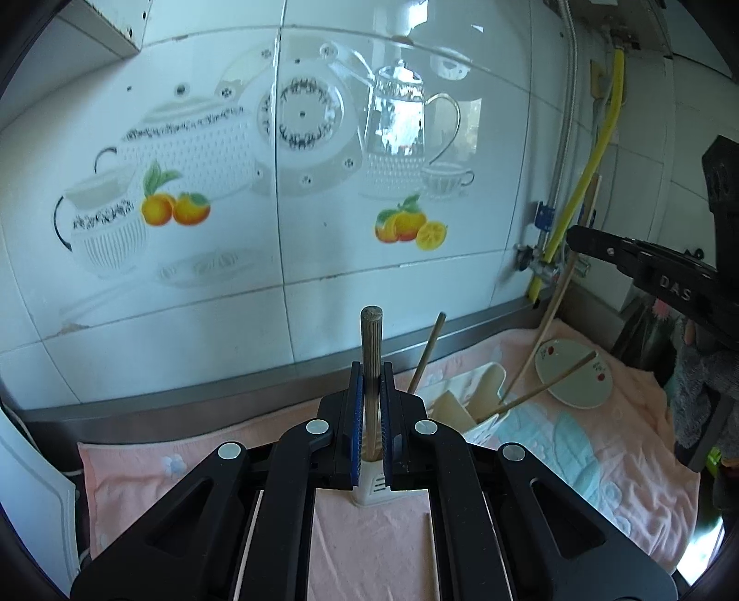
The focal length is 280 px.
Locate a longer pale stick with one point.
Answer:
(552, 315)

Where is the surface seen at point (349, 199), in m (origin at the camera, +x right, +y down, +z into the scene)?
(-0.022, -0.096, 0.261)

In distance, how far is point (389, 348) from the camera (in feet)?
1.222

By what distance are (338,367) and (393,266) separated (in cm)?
13.8

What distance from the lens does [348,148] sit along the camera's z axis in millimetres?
234

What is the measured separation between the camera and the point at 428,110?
0.796 feet

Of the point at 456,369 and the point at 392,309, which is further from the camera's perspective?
the point at 456,369

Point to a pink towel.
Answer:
(624, 444)

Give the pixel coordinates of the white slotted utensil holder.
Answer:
(467, 412)

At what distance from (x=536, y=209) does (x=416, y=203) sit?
9.71 inches

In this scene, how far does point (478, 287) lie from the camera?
0.422 metres

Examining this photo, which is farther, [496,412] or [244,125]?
[496,412]

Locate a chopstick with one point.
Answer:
[371, 352]

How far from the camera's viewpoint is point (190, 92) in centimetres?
14.4

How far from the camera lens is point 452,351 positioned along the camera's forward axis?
428 millimetres

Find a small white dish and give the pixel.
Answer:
(578, 386)

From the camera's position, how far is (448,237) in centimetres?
34.2

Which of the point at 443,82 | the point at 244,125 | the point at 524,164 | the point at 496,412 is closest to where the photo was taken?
the point at 244,125

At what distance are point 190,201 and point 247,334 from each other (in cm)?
15.2

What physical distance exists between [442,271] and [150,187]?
345mm

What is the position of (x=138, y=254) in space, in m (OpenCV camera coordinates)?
(-0.210, -0.039, 0.189)

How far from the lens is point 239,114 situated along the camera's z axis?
17.6cm
